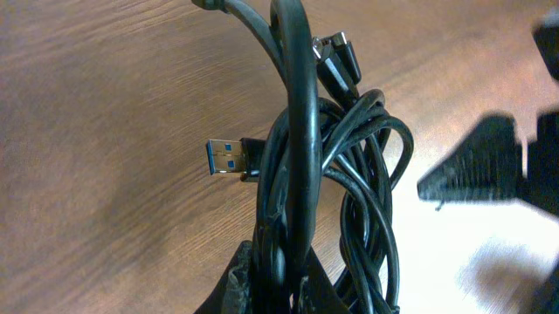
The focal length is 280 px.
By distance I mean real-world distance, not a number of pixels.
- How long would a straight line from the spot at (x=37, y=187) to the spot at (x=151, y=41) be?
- 14.7 cm.
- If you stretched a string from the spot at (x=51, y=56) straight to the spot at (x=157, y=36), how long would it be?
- 8.3 cm.
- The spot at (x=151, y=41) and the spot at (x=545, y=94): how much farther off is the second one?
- 18.2 cm.
